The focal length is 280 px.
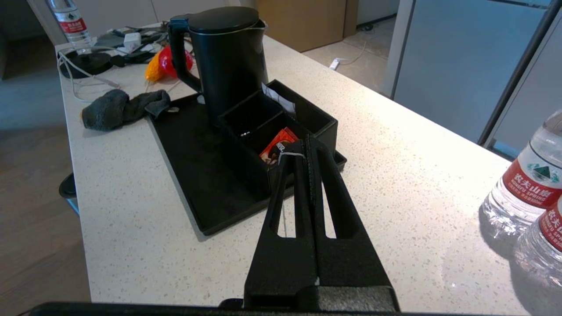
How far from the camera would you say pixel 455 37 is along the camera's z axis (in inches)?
50.34

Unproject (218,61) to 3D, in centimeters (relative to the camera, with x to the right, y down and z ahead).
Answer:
(-10.3, -16.0, 46.0)

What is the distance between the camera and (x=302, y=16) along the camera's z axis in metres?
2.43

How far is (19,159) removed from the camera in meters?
1.89

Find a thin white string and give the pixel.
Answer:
(287, 153)

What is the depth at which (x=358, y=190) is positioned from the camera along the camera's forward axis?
1.362 ft

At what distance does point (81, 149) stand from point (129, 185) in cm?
16.9

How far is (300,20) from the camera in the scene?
8.031 feet

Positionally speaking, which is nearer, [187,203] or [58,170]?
[187,203]

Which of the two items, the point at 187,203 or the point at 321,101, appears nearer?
the point at 187,203

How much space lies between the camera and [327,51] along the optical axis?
2568mm

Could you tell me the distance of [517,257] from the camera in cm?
31.2

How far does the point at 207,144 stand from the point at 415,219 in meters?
0.36

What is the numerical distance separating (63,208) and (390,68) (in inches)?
79.02

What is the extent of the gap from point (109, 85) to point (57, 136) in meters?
1.80

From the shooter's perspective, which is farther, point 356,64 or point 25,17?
point 25,17

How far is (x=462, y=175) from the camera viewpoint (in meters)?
0.42

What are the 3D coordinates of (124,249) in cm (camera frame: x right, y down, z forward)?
(-20.8, 11.9, 37.3)
